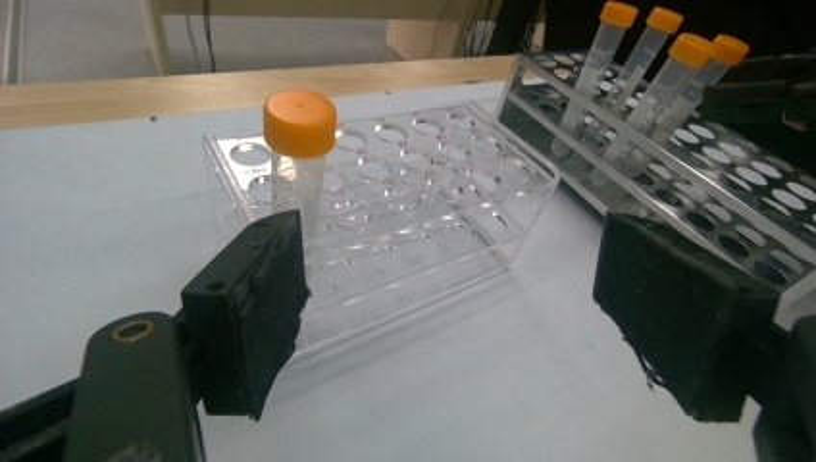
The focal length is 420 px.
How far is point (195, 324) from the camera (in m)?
0.065
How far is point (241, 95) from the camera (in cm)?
38.3
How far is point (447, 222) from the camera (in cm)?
18.7
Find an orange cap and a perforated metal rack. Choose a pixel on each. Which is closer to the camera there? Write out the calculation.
Orange cap: pixel (299, 110), depth ≈ 11.7 cm
Perforated metal rack: pixel (713, 185), depth ≈ 24.0 cm
Depths: 11.7 < 24.0
Answer: orange cap
